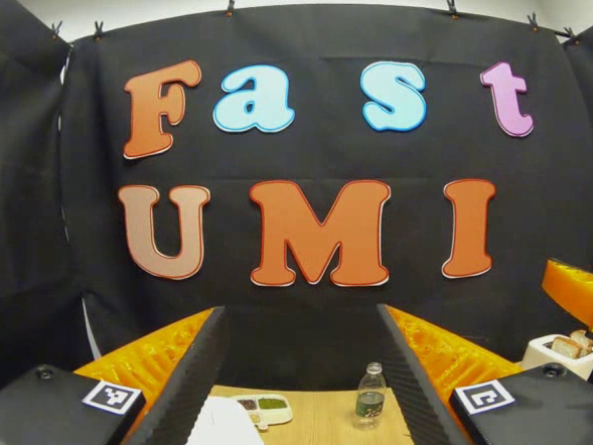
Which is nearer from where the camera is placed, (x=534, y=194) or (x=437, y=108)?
(x=534, y=194)

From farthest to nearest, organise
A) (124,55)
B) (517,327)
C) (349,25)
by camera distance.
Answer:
(124,55)
(349,25)
(517,327)

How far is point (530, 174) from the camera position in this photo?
0.67 meters

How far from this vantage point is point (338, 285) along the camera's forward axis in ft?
2.76

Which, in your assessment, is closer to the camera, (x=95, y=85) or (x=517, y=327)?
(x=517, y=327)

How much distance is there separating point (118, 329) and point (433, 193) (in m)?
1.18

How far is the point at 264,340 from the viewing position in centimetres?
89.0

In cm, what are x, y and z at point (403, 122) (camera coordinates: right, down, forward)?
(29.1, -30.0, 79.5)

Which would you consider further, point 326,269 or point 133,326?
point 133,326

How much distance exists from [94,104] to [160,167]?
0.45 metres

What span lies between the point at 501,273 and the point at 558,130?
46.2cm

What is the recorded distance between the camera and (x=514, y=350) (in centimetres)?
66.1

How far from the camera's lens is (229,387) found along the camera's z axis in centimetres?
92.5

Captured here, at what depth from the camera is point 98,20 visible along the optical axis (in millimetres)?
946

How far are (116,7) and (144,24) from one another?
30.3 cm

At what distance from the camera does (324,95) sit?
0.83 metres

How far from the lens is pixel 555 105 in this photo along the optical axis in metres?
0.62

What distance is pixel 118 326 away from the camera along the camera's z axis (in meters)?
1.02

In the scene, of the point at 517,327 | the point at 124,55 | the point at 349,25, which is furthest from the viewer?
the point at 124,55

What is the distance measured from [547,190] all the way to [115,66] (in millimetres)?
1471

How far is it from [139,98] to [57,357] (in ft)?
3.47

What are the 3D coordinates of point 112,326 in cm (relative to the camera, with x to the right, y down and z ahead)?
(-67.8, 46.7, 101.1)

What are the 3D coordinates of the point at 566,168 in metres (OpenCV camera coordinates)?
(0.707, -0.127, 0.613)
